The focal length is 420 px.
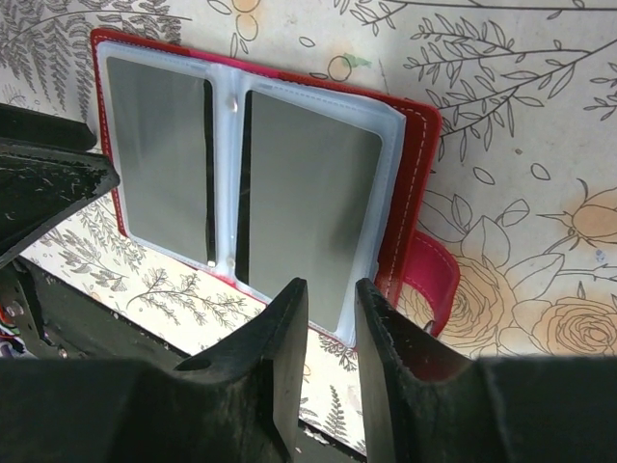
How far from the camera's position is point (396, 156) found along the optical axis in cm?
12.6

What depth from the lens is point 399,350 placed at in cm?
8.1

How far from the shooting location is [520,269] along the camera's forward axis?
0.420ft

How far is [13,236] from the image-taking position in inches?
6.70

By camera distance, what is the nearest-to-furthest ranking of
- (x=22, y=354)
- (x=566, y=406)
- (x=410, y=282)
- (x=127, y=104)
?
(x=566, y=406), (x=410, y=282), (x=127, y=104), (x=22, y=354)

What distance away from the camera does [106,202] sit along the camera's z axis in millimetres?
242

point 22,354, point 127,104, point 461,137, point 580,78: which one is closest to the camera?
point 580,78

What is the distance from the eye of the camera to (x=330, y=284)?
160 millimetres

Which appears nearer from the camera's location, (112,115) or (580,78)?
(580,78)

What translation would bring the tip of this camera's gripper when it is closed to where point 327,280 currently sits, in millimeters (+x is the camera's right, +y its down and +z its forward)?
(-1, -1, 11)

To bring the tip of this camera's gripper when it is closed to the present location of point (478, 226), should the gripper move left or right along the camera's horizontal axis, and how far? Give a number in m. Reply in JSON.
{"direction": "right", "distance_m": 0.046}

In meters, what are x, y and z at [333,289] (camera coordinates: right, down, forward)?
(0.010, 0.022, 0.160)

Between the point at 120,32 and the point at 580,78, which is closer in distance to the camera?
the point at 580,78

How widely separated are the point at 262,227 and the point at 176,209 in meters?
0.05

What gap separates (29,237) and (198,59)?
3.84 inches

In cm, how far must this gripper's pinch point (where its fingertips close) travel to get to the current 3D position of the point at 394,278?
2.3

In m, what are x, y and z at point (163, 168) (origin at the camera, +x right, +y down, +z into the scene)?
(-0.063, -0.028, 0.187)

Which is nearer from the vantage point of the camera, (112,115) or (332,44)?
(332,44)

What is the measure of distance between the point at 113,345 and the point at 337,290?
228mm

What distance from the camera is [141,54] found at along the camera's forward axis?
16.8cm

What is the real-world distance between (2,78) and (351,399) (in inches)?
10.42

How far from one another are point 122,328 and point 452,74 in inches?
10.59

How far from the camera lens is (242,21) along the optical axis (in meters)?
0.15

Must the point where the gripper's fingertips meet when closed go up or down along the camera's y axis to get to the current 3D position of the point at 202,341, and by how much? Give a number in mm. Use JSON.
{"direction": "down", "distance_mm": 45}

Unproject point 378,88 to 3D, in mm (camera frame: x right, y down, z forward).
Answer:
(22, -45, 131)

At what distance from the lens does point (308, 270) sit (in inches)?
6.45

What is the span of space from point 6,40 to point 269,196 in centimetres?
18.7
